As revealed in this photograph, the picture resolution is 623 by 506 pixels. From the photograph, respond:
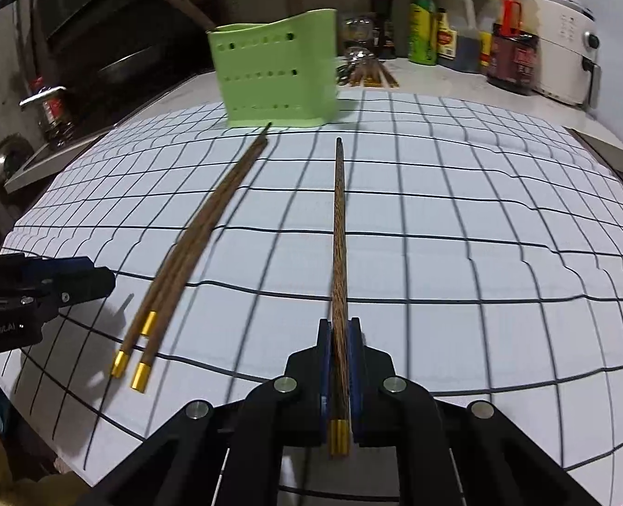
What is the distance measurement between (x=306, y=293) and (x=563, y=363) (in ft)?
0.479

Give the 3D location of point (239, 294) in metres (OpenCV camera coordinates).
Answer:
(-0.040, 0.023, 0.154)

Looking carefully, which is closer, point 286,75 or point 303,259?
point 303,259

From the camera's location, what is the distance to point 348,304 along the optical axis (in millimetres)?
142

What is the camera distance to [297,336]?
0.134m

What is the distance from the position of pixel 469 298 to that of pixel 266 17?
0.889 metres

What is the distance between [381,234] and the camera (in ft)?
0.565

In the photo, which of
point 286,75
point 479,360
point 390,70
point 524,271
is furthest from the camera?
point 390,70

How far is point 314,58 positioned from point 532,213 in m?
0.252

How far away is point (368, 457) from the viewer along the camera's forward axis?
3.60 inches

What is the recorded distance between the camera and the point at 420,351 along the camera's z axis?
120mm

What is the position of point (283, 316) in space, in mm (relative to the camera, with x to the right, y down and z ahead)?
(-14, 32, 142)

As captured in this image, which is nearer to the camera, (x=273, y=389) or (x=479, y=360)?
(x=273, y=389)

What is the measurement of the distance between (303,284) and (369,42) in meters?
0.726

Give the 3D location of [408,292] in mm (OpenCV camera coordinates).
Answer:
(51, 21, 142)

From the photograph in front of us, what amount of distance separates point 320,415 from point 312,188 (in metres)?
0.175

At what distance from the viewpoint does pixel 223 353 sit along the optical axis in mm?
130

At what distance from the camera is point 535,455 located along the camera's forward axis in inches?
1.40

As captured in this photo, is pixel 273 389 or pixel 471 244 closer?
pixel 273 389

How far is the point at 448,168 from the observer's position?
0.219 m

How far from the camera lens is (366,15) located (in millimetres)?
545

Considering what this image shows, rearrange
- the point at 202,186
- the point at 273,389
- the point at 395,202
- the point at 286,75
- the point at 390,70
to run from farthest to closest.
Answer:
the point at 390,70, the point at 286,75, the point at 202,186, the point at 395,202, the point at 273,389

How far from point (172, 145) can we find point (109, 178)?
97 mm
